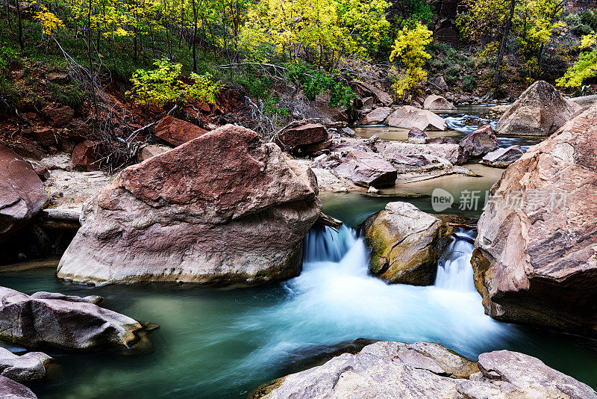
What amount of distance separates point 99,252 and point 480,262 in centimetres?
635

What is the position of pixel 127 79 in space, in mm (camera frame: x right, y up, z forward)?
(-5836, 4099, 11703)

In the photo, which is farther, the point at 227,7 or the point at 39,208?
the point at 227,7

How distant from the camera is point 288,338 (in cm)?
477

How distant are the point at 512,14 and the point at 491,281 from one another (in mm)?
34910

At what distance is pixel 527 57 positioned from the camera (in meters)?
33.0

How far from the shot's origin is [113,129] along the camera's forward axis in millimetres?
9453

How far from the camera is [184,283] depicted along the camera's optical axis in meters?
5.75

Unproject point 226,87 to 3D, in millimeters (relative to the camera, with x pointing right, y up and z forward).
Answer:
(-2996, 4642, 14227)

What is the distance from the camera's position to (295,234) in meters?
5.94

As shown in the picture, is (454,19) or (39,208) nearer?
(39,208)

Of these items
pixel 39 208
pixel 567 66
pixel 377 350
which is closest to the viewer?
pixel 377 350

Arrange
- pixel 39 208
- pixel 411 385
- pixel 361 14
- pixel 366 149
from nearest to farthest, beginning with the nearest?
pixel 411 385
pixel 39 208
pixel 366 149
pixel 361 14

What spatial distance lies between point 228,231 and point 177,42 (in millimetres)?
15426

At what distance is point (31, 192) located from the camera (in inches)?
256

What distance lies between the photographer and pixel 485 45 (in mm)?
37156

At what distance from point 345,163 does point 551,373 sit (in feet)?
28.7

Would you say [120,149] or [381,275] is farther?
[120,149]

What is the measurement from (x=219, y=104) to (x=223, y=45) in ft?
18.3

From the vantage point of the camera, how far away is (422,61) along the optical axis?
2756 centimetres

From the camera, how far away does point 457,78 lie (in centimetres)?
3350

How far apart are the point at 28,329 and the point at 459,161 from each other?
12.8 m

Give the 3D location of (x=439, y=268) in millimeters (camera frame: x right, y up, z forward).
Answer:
(2475, -1208, 5984)
